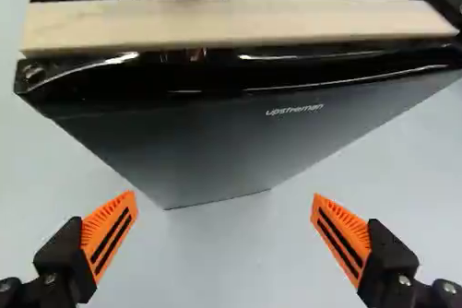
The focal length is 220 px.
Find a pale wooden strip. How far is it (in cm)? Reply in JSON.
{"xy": [237, 22], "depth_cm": 20.0}
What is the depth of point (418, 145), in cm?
120.9
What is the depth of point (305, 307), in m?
0.843
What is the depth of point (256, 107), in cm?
23.9
